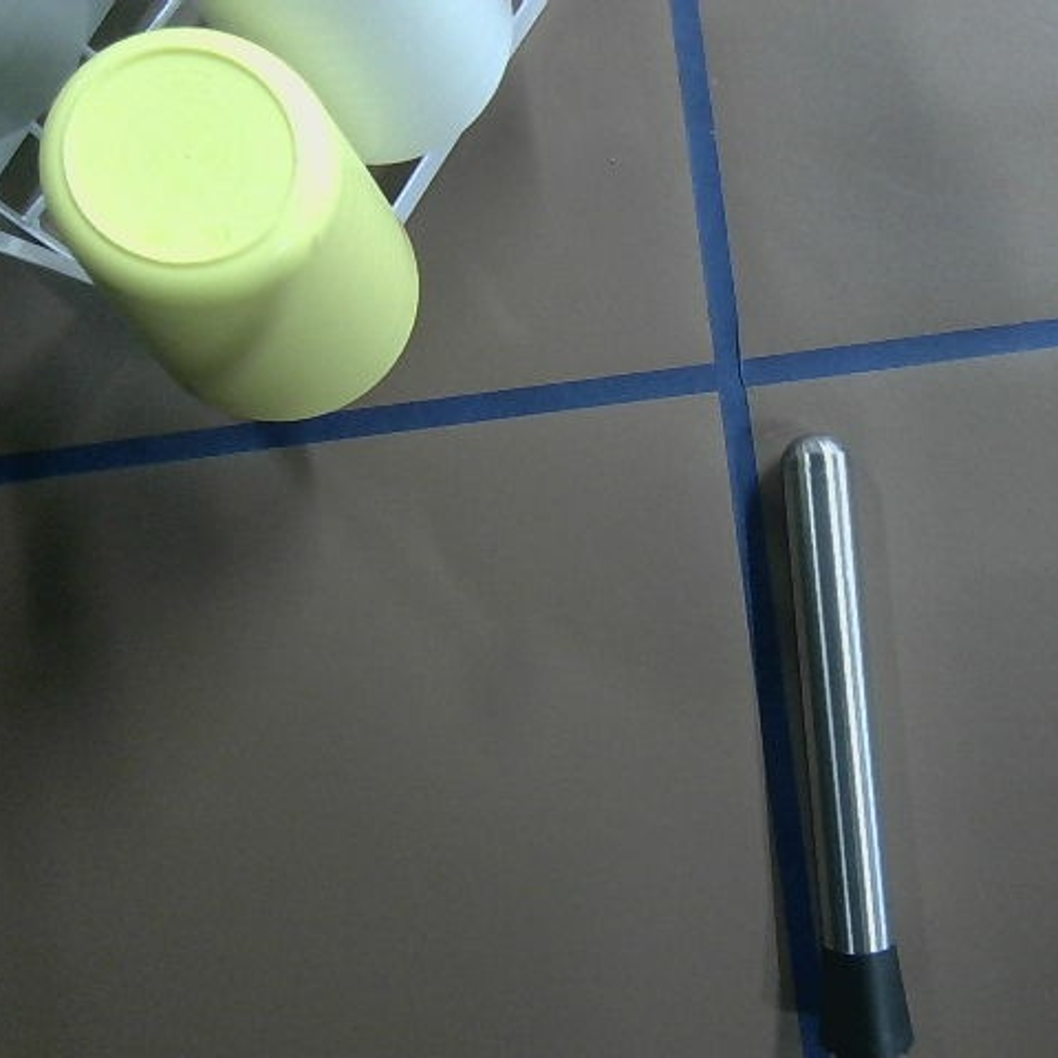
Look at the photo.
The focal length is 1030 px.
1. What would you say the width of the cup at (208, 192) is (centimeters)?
5.7 cm wide.
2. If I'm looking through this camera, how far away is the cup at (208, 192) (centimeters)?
Close to 20.0 cm.
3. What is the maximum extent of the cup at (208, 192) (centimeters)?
That's around 9.6 cm.
